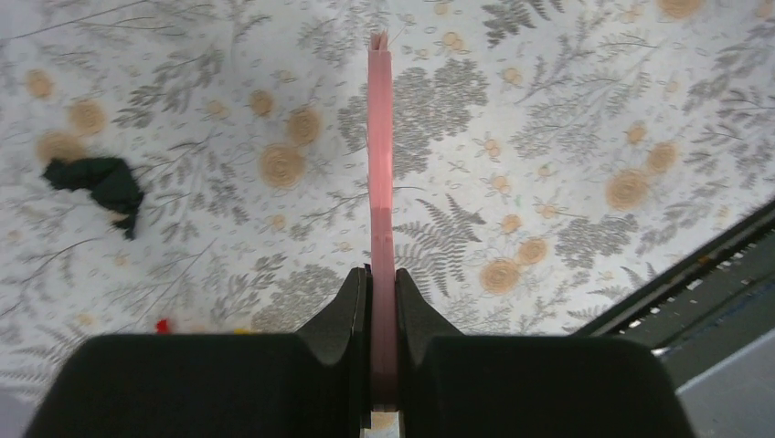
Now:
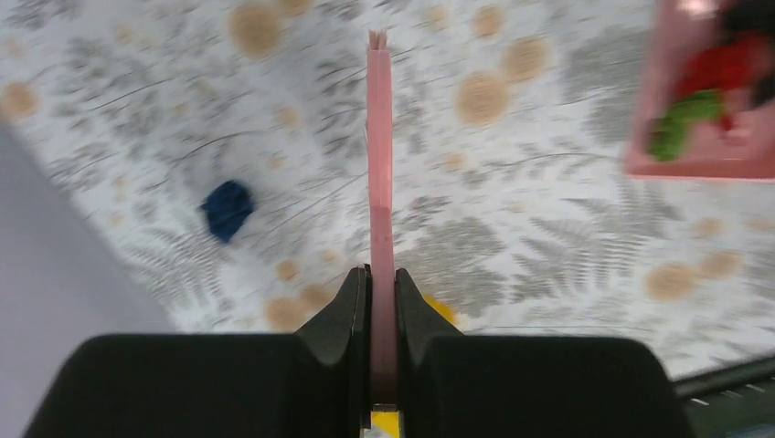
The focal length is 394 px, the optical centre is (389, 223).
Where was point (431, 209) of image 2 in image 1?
[274, 266]
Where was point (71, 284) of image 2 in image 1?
out of view
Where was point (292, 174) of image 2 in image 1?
[140, 267]
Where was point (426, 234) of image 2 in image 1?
[277, 288]
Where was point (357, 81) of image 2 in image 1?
[169, 175]
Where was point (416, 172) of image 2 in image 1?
[248, 239]
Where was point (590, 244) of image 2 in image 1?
[421, 260]
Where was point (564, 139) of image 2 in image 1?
[362, 180]
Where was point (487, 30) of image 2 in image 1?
[263, 109]
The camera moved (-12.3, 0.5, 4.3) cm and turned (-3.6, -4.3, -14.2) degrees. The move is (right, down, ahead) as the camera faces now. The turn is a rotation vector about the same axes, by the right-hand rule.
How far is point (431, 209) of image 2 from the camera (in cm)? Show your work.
Match in image 1: (274, 266)
Lens distortion: small
With the camera's turn undone = (274, 266) rotated by (3.6, 4.3, 14.2) degrees = (302, 216)
Parallax in x = 302 - 431 = -129 px
Pixels from centre = 302 - 389 = -87 px
Depth = (focal length · move right - pixels from centre · move ahead) / parallax = (394 · (-12.3) - (-87) · 4.3) / (-129) = (-4846.2 - (-374.1)) / (-129) = -4472.1 / (-129) = 34.7 cm
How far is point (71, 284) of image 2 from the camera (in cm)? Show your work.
Match in image 1: out of view, so can't triangulate
Depth ≈ 39.0 cm
